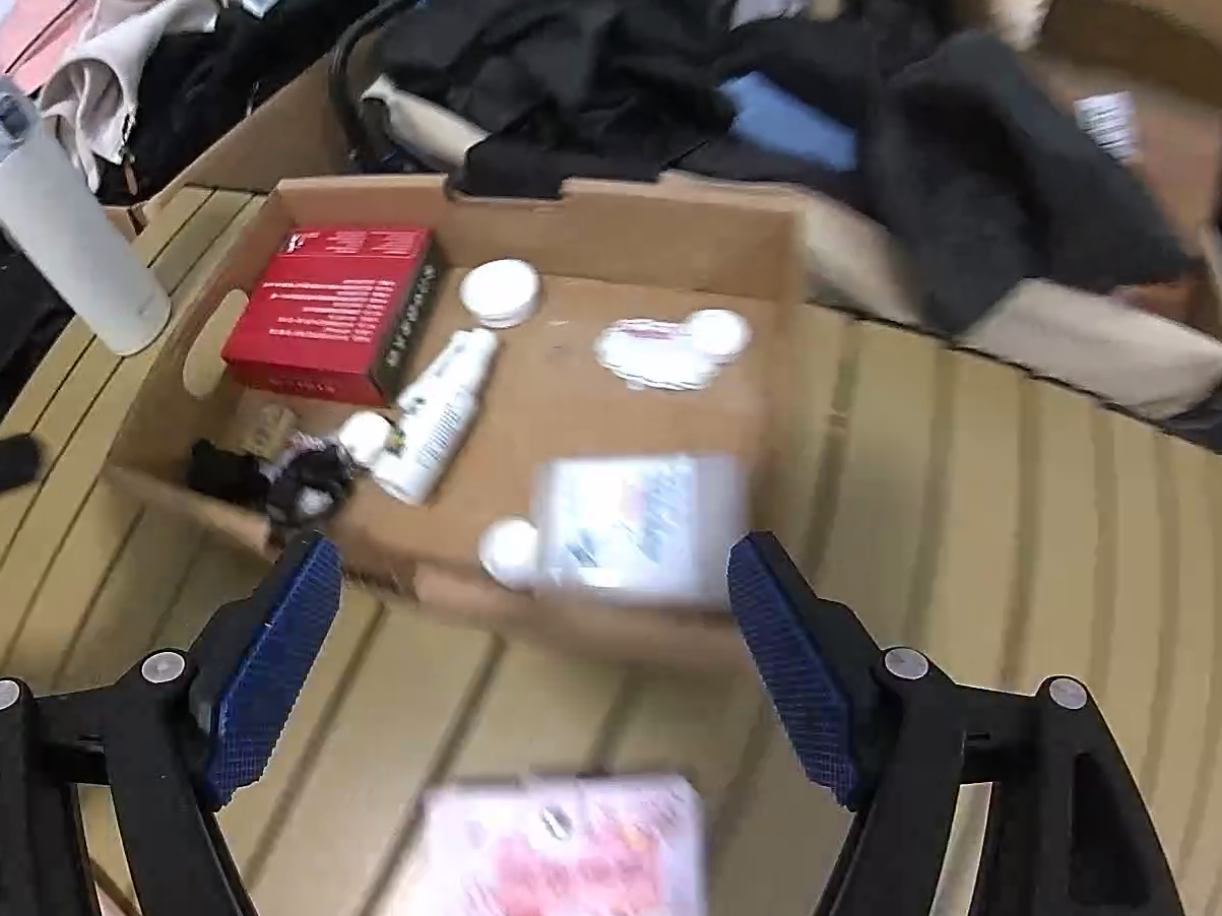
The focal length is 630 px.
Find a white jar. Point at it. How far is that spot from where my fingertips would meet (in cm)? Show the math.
Where the fingertips would meet: pixel (539, 545), depth: about 12.9 cm
White jar: pixel (503, 291), depth: about 34.0 cm
Ahead = object depth - fingertip depth = 34.0 - 12.9 = 21.1 cm
Right of the fingertips: about -1.8 cm
Down from the fingertips: about -8.1 cm
Total distance = sqrt(ahead^2 + right^2 + down^2) = sqrt(21.1^2 + (-1.8)^2 + (-8.1)^2) = 22.7 cm
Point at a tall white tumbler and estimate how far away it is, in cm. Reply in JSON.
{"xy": [56, 220], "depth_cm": 30.0}
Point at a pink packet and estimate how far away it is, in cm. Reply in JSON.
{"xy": [562, 863], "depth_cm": 18.1}
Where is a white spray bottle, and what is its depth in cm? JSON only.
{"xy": [445, 412], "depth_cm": 29.5}
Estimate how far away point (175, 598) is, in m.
0.285
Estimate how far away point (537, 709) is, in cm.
23.5
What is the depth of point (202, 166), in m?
0.524
